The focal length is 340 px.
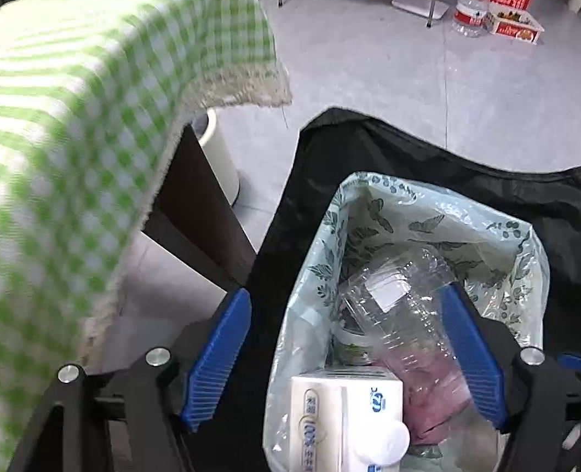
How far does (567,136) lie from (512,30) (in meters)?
0.807

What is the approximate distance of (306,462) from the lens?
170 millimetres

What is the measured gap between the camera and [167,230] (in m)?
0.321

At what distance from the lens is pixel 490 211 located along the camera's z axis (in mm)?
269

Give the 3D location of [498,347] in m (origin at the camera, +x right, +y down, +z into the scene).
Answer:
(0.053, 0.031, 0.073)

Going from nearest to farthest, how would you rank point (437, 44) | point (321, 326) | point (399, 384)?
point (399, 384)
point (321, 326)
point (437, 44)

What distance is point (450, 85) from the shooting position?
3.769 feet

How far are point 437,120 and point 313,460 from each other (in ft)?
3.814

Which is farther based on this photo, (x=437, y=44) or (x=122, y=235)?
(x=437, y=44)

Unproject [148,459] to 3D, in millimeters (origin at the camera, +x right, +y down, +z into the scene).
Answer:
(-29, 42, 50)

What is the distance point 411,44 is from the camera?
1290 millimetres

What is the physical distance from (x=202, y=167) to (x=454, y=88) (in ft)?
3.981

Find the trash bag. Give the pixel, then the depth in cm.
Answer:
(528, 250), 25.9 cm

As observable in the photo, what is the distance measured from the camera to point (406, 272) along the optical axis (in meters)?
0.329

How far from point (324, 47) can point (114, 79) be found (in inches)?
55.33

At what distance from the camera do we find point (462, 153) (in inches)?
38.71

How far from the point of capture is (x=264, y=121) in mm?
1106

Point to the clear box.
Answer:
[393,316]

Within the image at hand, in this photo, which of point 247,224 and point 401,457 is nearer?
point 401,457
